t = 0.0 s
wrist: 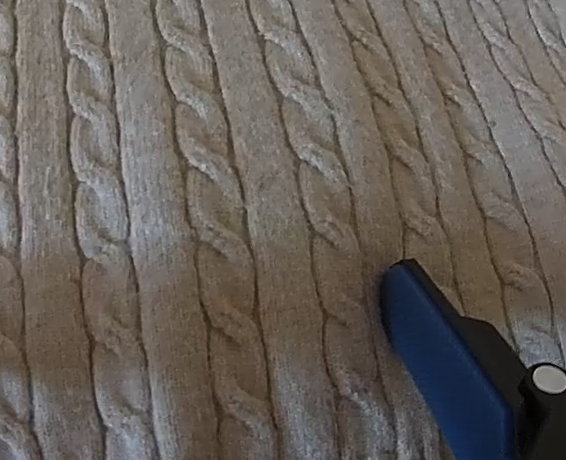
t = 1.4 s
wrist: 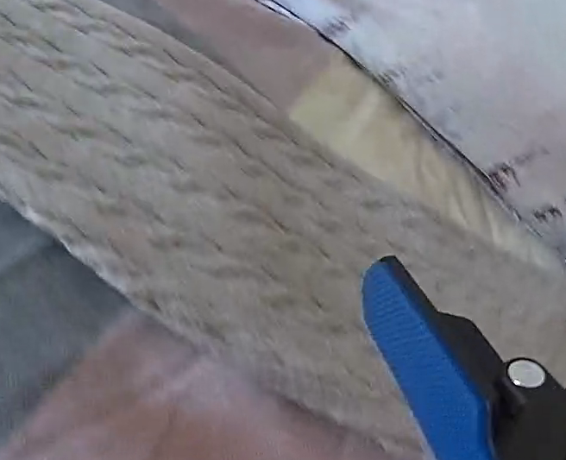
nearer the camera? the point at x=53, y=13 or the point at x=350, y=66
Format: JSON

{"value": "point at x=53, y=13"}

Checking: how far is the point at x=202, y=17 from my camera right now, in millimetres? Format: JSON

{"value_mm": 196}

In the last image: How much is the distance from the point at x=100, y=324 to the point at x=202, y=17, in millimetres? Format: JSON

{"value_mm": 129}

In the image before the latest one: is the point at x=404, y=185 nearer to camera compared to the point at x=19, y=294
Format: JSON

{"value": false}

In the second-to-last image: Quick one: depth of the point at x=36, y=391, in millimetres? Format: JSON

{"value_mm": 98}

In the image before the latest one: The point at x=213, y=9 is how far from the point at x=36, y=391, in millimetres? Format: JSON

{"value_mm": 108}

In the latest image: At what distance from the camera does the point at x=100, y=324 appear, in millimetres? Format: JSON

{"value_mm": 129}

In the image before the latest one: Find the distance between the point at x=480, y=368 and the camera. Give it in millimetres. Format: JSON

{"value_mm": 83}

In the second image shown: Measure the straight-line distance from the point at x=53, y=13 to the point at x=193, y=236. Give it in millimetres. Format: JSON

{"value_mm": 91}

